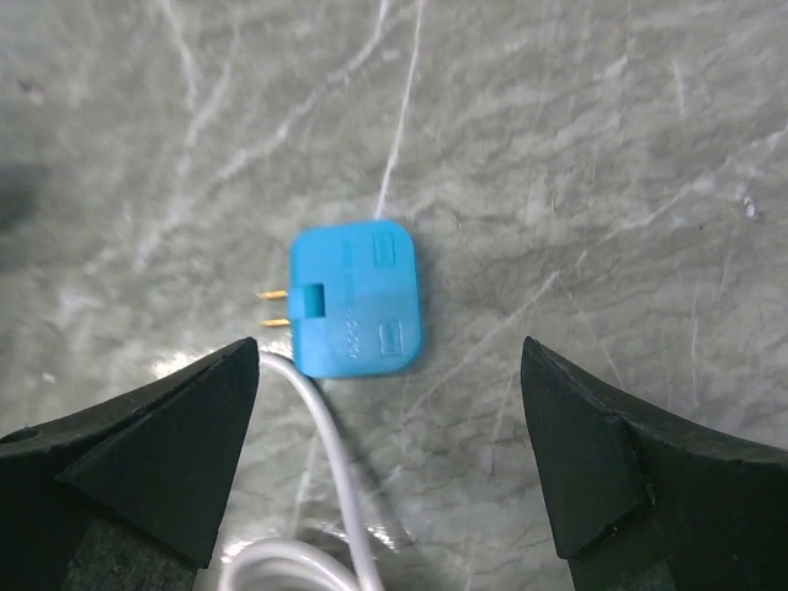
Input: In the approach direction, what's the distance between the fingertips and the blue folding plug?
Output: Approx. 1.7 inches
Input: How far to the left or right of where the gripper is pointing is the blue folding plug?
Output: Left 0.6 inches
